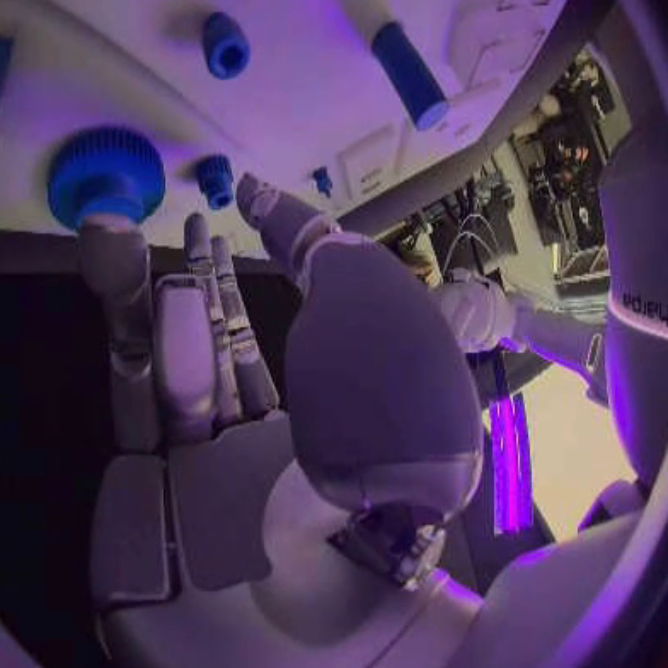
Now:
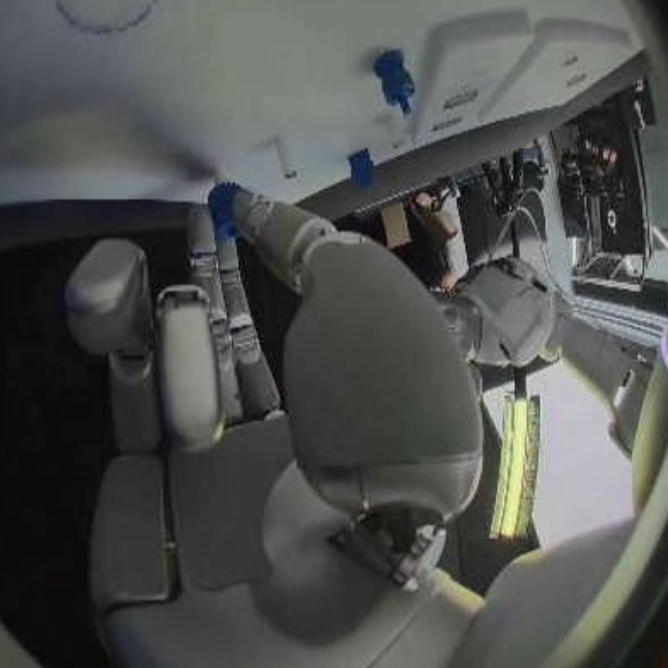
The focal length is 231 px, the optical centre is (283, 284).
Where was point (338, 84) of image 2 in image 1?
[292, 188]
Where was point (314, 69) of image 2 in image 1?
[279, 185]
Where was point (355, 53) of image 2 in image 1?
[297, 176]
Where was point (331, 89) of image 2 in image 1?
[289, 191]
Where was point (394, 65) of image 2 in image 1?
[317, 177]
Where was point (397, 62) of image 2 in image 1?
[319, 175]
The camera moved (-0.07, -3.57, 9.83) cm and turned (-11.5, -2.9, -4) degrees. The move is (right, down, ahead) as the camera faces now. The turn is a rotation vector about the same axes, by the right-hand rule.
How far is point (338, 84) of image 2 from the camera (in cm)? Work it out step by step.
Same point in image 1: (292, 188)
Lens distortion: too large to triangulate
Depth ≈ 9.0 cm
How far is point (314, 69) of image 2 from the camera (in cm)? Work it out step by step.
Same point in image 1: (279, 185)
Lens distortion: too large to triangulate
Depth ≈ 7.7 cm
